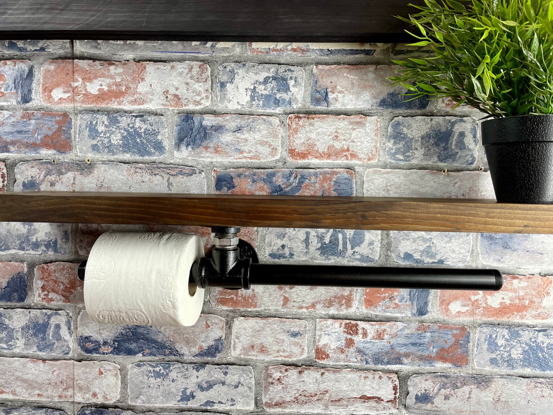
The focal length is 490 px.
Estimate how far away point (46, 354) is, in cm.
50.0
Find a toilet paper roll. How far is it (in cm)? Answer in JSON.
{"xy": [143, 279], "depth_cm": 39.6}
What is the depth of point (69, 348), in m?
0.50
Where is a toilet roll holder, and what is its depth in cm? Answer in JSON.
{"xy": [250, 273], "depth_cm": 42.9}
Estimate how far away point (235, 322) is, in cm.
49.1
